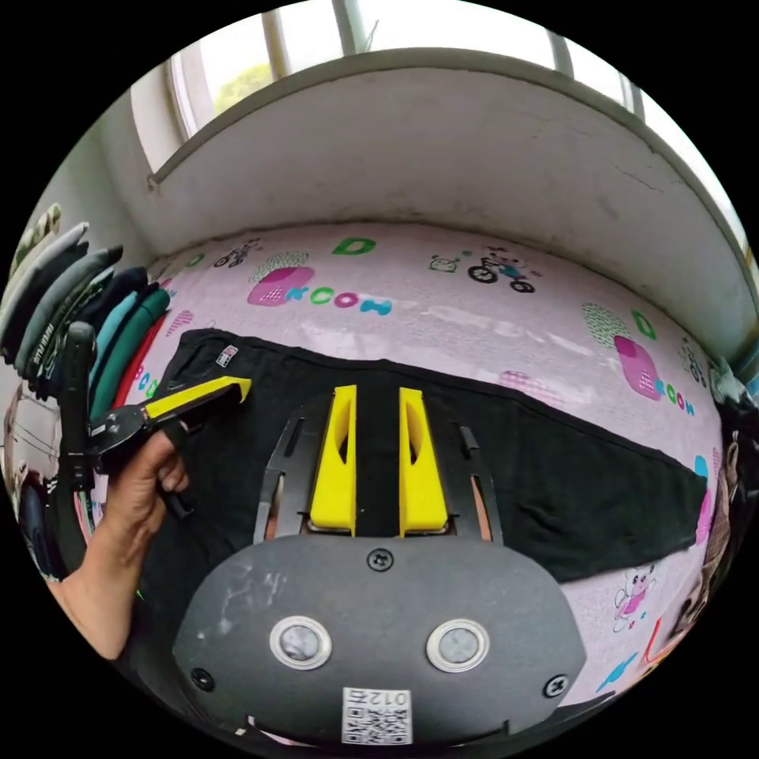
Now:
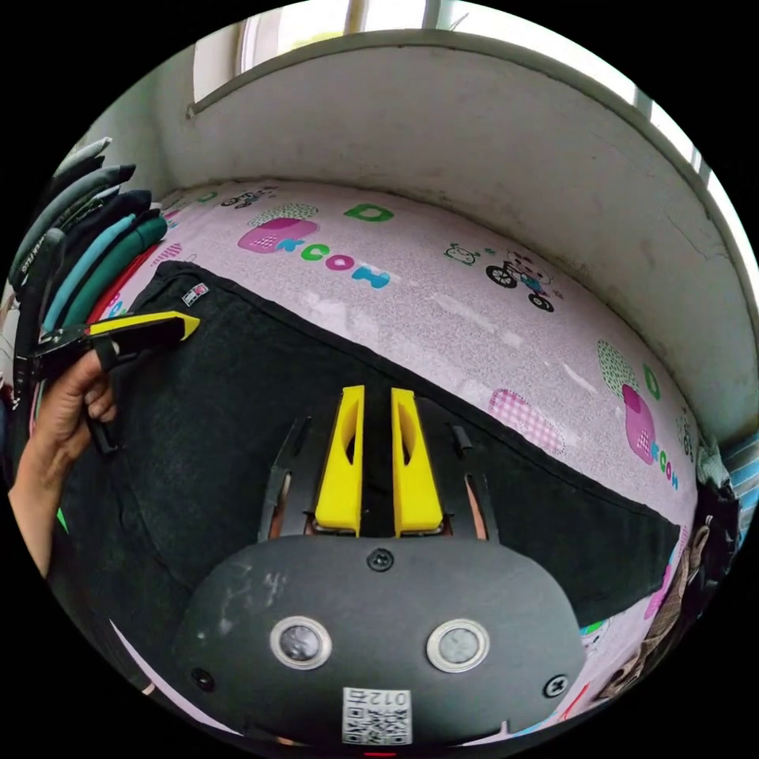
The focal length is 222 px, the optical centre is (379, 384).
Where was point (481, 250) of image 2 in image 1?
[460, 254]
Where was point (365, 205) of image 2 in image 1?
[348, 239]
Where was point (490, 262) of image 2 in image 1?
[470, 264]
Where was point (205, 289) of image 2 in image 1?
[235, 350]
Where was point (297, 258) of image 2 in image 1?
[308, 304]
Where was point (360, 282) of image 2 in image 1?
[369, 314]
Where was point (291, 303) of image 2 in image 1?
[316, 346]
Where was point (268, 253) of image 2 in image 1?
[280, 305]
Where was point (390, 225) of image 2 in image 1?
[376, 254]
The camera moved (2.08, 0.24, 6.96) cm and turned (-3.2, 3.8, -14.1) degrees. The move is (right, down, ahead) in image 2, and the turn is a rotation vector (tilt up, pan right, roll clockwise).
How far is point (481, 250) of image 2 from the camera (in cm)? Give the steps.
In image 1: (460, 254)
Lens distortion: too large to triangulate
Estimated depth ~ 43.1 cm
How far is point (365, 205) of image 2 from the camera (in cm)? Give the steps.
In image 1: (348, 239)
Lens distortion: too large to triangulate
Estimated depth ~ 50.1 cm
